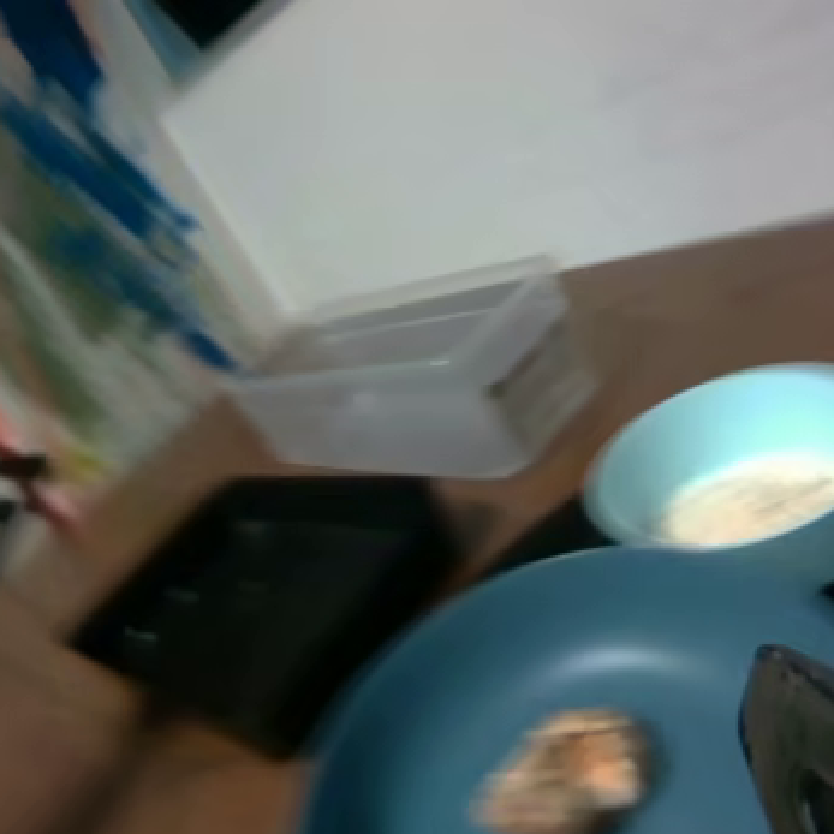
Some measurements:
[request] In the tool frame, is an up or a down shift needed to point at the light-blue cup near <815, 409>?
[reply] You'd move down.
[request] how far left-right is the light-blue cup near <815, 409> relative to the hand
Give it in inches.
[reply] It comes to 8.1 inches to the right.
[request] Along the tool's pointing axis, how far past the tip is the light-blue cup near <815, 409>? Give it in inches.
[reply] 9.6 inches from the fingertips.
